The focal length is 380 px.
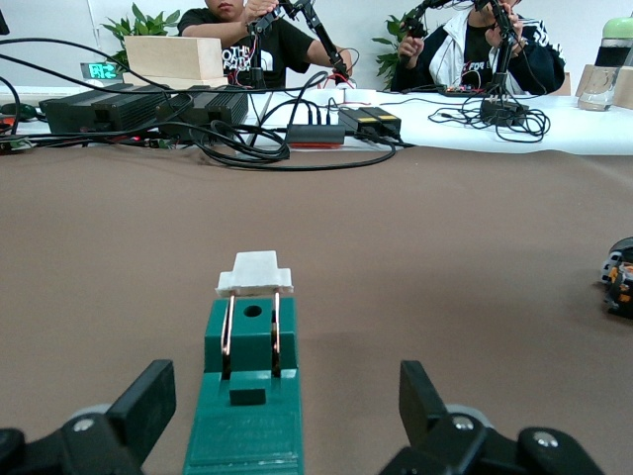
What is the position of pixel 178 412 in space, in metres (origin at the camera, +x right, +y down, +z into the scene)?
(-0.070, 0.085, 0.189)

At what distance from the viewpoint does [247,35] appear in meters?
1.320

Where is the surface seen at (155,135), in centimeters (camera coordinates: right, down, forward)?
(-25.0, -16.3, 58.2)

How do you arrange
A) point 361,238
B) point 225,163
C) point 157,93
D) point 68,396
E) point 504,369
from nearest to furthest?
1. point 68,396
2. point 504,369
3. point 361,238
4. point 225,163
5. point 157,93

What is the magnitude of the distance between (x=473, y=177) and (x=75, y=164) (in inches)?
20.65

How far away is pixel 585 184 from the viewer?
1.580ft

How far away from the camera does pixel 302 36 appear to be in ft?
5.213

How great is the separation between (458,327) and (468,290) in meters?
0.045

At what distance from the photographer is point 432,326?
248mm

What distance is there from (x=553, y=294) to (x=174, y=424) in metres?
0.265

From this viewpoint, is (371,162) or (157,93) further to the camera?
(157,93)

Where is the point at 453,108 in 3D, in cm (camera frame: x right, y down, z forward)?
(32.5, -32.3, 92.4)

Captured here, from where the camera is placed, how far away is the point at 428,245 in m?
0.340

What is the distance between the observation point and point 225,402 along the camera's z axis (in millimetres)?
157

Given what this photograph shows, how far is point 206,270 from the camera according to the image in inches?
11.75

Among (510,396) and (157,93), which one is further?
(157,93)

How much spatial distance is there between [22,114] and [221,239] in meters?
0.670

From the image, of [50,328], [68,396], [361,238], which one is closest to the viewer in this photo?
[68,396]

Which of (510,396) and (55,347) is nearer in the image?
(510,396)

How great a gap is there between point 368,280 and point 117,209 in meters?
0.271

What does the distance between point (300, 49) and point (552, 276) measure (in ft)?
5.138

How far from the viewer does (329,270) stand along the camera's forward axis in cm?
30.3

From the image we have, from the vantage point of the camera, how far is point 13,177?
0.462m
